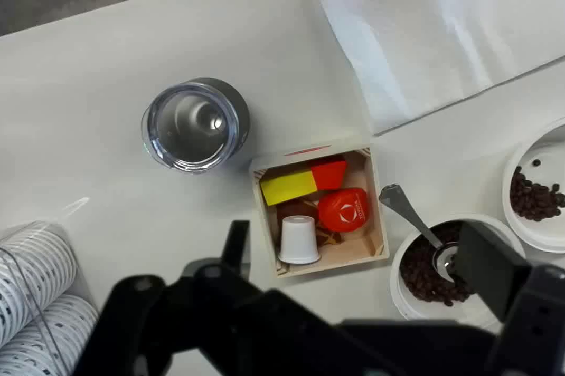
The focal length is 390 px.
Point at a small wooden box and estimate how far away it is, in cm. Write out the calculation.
Position in the image: (363, 248)
Endpoints: (308, 147), (331, 268)
Size in pixels = sqrt((331 - 308)**2 + (268 - 147)**2) = 123 px
Actual size ~ 13.9 cm
Distance = focal length * actual size / size in pixels = 390 * 13.9 / 123 = 44.1 cm
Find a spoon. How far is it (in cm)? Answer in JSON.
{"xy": [393, 198], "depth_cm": 37.7}
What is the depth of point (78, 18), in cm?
41.9
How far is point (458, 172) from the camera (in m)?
0.46
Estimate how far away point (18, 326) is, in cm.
39.9
